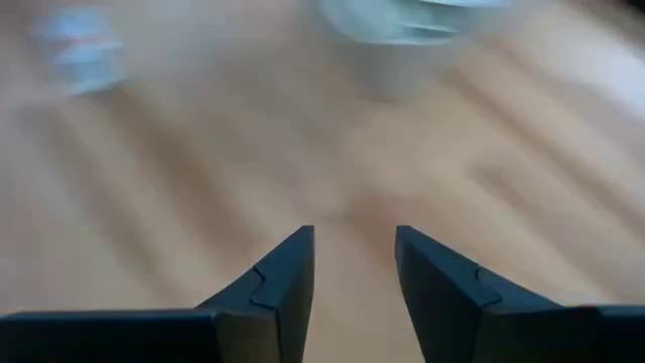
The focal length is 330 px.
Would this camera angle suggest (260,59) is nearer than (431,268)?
No

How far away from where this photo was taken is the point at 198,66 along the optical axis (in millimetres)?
271

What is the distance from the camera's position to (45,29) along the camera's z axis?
28.9 cm

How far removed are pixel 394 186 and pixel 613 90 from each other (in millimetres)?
177

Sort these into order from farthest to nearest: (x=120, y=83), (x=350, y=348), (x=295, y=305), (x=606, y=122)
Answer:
(x=120, y=83), (x=606, y=122), (x=350, y=348), (x=295, y=305)

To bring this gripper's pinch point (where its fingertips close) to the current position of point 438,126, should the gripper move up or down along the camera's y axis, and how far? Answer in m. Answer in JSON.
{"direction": "up", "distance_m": 0.059}

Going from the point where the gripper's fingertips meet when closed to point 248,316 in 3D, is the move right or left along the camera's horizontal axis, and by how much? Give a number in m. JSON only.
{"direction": "left", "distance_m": 0.022}

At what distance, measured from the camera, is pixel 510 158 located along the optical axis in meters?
0.233

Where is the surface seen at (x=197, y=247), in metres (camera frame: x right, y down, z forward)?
(-0.096, 0.048, 0.236)

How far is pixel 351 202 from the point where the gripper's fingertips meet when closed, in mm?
126

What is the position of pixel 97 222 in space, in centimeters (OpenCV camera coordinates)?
(-17.7, 3.2, 24.6)

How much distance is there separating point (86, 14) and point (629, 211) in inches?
18.19

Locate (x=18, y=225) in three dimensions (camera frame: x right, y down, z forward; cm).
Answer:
(-24.2, 3.5, 25.1)

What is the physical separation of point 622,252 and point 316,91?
0.784 ft

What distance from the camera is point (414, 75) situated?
0.253 m

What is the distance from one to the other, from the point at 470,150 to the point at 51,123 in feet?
1.105

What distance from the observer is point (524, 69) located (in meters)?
0.248

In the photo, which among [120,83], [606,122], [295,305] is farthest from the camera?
[120,83]

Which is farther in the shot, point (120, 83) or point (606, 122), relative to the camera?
point (120, 83)

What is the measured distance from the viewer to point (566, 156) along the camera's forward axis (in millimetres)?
230

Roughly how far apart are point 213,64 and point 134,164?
4.06 inches

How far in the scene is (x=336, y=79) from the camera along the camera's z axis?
0.847 ft

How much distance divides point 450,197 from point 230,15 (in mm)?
236

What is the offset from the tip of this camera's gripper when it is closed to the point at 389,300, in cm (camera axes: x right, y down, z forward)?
(3.0, 6.2, 10.9)

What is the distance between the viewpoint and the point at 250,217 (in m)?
0.238

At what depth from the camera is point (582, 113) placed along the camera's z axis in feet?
0.775

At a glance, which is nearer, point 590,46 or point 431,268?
point 431,268
